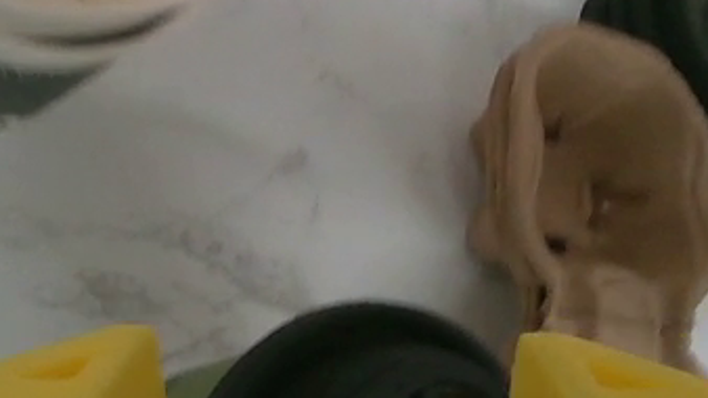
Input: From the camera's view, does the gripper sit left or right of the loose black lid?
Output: left
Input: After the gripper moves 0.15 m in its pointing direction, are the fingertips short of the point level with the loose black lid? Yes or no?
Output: yes
